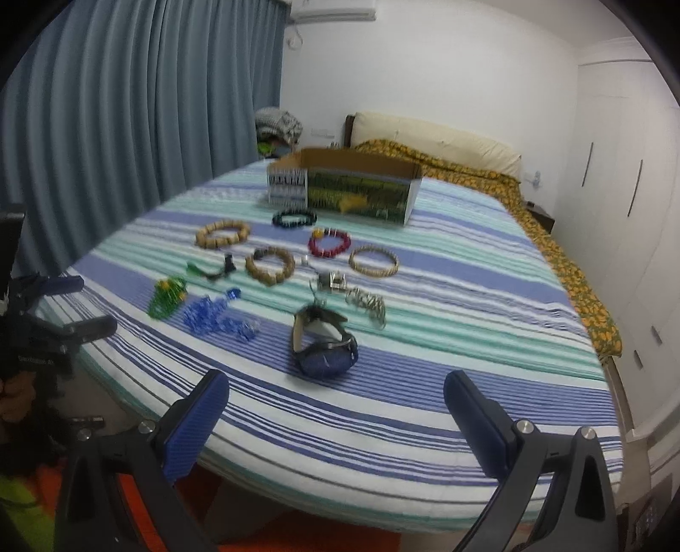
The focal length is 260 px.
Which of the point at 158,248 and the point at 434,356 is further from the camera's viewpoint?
the point at 158,248

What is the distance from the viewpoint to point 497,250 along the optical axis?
40.1cm

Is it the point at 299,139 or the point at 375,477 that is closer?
the point at 375,477

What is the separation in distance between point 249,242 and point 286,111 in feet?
8.16

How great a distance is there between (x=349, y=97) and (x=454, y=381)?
2.77m

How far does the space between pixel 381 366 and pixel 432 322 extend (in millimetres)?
82

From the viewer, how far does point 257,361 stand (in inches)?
8.26

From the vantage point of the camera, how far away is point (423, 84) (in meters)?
1.75

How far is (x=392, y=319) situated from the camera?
0.26 metres

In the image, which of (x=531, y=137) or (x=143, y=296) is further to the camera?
(x=531, y=137)

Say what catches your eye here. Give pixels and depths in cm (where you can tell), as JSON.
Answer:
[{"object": "blue bead necklace", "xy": [216, 316]}, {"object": "open cardboard box", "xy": [346, 189], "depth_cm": 43.2}, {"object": "dark watch", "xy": [324, 344], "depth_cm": 18.6}, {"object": "orange patterned quilt", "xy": [552, 238]}, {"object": "big wooden bead bracelet", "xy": [222, 232]}, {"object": "green bead necklace", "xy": [166, 296]}]

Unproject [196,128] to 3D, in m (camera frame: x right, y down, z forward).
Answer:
(-0.947, -1.131, 1.334)

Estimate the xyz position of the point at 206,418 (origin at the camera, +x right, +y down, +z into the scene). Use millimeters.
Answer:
(-50, 49, 85)

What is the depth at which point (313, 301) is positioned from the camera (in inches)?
10.84

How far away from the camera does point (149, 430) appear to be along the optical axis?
2.38 inches

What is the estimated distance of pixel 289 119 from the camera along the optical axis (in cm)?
210.8

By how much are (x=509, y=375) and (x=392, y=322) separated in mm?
134

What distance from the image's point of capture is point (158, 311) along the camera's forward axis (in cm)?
24.4
